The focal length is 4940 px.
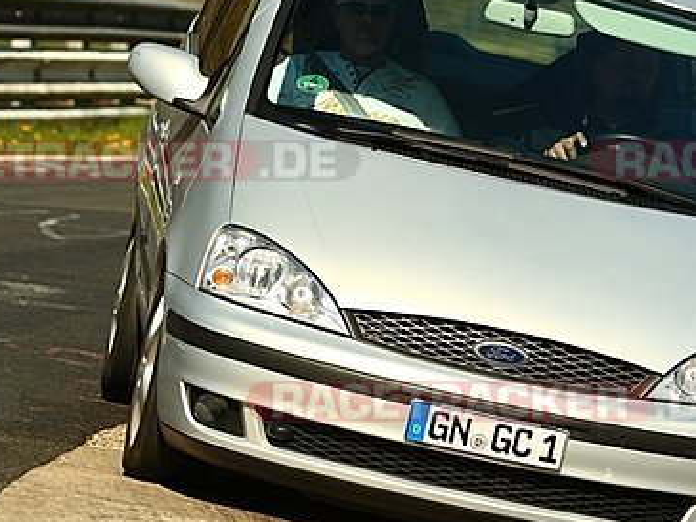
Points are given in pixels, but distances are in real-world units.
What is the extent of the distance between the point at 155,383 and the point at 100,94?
33241 millimetres

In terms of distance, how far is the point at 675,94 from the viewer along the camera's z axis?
15.7m

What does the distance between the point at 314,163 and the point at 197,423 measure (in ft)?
3.55

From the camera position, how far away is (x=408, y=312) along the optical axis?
43.1ft

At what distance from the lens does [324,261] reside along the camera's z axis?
1331cm

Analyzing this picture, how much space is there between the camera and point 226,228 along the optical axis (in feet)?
44.5

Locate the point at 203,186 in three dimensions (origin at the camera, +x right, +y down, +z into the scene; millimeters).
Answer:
(-412, -213, 14126)

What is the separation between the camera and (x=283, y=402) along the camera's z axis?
43.2 ft

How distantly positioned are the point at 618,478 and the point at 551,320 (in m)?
0.47

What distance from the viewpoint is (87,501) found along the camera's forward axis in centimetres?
1382

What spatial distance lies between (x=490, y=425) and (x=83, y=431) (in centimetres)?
342

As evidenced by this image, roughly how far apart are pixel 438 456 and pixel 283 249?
711 millimetres

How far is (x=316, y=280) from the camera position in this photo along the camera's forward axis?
1325 cm

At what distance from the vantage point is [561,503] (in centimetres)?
1339

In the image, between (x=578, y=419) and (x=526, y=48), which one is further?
(x=526, y=48)

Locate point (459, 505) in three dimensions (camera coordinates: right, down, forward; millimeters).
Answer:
(301, 658, 13285)

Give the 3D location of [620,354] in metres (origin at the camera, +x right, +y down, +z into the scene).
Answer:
(0.73, 0.25, 13.27)

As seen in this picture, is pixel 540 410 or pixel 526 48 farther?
pixel 526 48

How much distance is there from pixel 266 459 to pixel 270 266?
522 millimetres

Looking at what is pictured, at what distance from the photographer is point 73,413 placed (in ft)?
55.7
